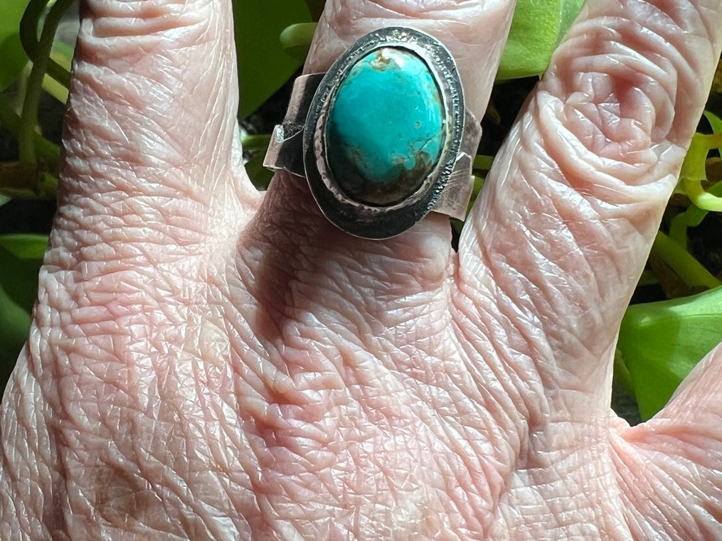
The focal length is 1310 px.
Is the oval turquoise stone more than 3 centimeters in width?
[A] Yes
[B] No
[B]

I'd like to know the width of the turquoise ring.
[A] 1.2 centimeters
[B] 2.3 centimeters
[B]

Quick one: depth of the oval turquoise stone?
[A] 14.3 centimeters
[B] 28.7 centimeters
[A]

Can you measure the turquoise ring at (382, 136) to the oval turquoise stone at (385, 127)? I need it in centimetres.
0.1 centimeters

